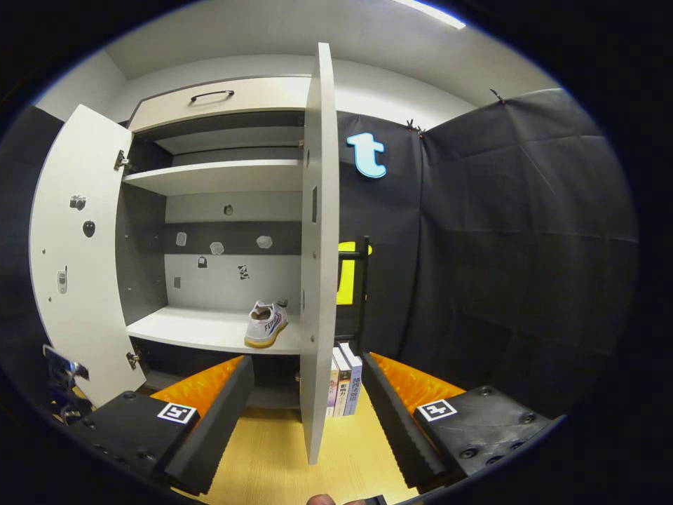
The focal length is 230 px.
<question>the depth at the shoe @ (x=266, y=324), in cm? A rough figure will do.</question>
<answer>Somewhere near 45 centimeters.</answer>
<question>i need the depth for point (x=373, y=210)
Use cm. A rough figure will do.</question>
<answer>Close to 110 centimeters.</answer>
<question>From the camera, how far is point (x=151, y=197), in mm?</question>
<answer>Close to 508 millimeters.</answer>
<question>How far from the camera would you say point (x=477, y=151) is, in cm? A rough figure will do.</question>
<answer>It's about 77 centimeters away.</answer>
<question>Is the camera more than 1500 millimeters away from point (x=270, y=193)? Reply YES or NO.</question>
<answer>NO.</answer>
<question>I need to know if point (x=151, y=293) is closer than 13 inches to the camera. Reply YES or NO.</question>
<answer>NO.</answer>
